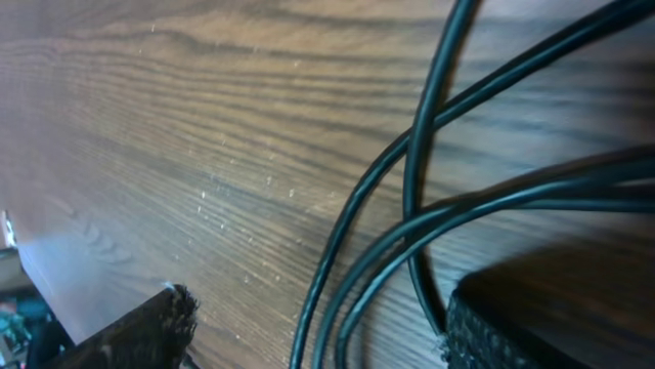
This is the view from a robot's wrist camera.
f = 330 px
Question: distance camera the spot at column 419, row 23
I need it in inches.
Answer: 3.4 in

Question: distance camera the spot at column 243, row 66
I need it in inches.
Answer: 5.2 in

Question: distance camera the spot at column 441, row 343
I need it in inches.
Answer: 4.0 in

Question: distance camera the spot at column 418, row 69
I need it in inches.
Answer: 3.5 in

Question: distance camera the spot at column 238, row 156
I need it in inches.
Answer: 5.8 in

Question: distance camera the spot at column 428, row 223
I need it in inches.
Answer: 3.8 in

